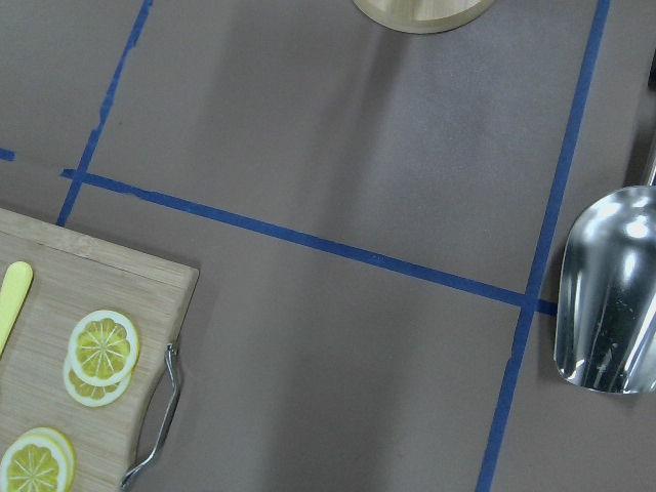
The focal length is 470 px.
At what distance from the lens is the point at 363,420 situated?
0.37 meters

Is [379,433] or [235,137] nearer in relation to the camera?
[379,433]

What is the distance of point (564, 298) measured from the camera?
342mm

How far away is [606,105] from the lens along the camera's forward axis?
1.259 ft

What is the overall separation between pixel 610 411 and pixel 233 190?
0.34m

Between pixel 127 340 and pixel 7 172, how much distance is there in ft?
0.69

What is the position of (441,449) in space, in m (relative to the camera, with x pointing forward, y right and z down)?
(0.356, 0.084, 0.154)

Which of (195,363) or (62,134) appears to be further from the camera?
(62,134)

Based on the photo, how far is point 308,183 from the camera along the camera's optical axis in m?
0.40

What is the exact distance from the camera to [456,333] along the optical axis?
0.37 metres

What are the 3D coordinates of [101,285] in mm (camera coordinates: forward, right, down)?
(392, -188, 34)

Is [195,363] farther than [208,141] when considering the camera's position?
No

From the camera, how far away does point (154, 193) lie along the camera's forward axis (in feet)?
1.37

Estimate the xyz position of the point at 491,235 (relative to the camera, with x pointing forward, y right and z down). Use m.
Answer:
(0.377, 0.129, -0.007)

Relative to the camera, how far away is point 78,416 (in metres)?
0.38

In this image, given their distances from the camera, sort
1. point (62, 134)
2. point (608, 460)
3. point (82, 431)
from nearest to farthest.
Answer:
1. point (608, 460)
2. point (82, 431)
3. point (62, 134)

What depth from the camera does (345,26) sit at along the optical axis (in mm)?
424

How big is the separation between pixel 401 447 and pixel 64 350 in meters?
0.28

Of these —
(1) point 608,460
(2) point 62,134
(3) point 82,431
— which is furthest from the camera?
(2) point 62,134

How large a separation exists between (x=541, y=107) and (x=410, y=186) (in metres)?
0.13

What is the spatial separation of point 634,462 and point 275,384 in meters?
0.27

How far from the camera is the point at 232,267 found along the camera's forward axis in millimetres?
399

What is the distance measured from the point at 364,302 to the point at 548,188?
173mm
